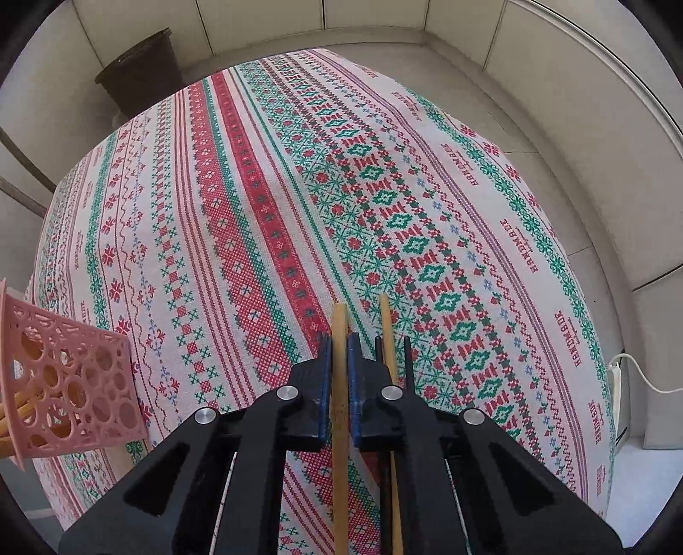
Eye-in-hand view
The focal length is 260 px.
[request] Compute the depth of point (463,368) in camera coordinates. Reply in plain English.
[reply] Around 121 mm.
[request] Point (462,322) is how far from the camera? Reply in plain English.
[reply] About 129 mm from the camera.
[request] How far is point (459,204) from where the picture was taken? Reply in plain English.
[reply] 153 mm.
[request] Has point (208,412) got more than 38 mm of space between it and the camera? Write 1 for yes and 0 for no.
[reply] 1
[request] Is point (246,465) further back in the scene than point (284,161)? Write 1 for yes and 0 for no.
[reply] 0
[request] how far between point (459,204) and point (246,465)
Reply in plain English.
[reply] About 170 mm.
[request] Report the point-to-point distance between point (208,412) and point (284,161). Reply in plain English.
[reply] Roughly 144 mm in a straight line.
